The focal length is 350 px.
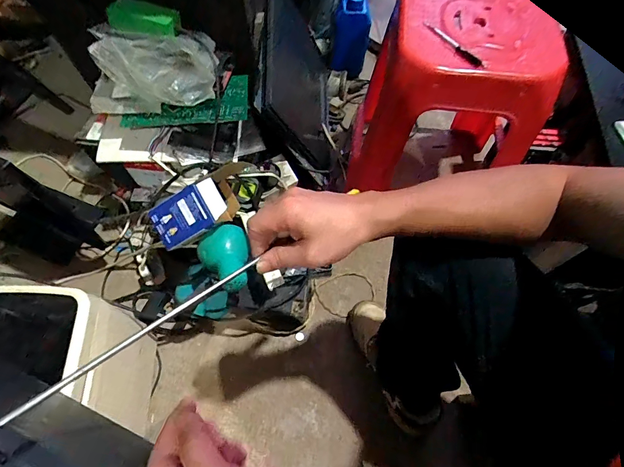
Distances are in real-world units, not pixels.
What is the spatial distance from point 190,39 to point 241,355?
2.102 feet

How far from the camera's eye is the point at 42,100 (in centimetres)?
96.9

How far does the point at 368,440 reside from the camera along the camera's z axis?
69.2 centimetres

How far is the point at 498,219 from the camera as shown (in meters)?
0.350

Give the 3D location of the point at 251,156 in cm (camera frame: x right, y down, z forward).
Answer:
(-13.3, -17.2, 78.2)

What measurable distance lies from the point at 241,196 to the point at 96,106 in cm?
31.4

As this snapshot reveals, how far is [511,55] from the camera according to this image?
1.639 feet

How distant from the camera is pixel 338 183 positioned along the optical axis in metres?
0.939

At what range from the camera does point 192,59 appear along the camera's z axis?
0.621m

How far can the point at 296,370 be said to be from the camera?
75.4 centimetres

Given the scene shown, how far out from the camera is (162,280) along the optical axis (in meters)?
0.837

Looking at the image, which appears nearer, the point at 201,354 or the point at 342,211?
the point at 342,211

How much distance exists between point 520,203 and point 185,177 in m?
0.627

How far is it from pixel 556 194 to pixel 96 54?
68.6 centimetres

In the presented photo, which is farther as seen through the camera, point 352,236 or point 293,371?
point 293,371

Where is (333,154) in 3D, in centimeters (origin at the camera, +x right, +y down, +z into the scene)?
(5.3, -19.5, 86.7)

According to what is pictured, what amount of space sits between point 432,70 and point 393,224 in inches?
12.35

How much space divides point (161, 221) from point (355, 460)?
1.926ft

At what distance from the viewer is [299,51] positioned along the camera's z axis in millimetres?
804

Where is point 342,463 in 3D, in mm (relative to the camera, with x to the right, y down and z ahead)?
(59, 443, 678)

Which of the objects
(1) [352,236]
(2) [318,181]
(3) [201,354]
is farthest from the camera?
(2) [318,181]

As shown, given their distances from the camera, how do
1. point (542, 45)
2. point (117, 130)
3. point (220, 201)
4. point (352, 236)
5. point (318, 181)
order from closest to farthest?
1. point (352, 236)
2. point (542, 45)
3. point (220, 201)
4. point (117, 130)
5. point (318, 181)

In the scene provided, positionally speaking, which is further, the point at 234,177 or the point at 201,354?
the point at 201,354
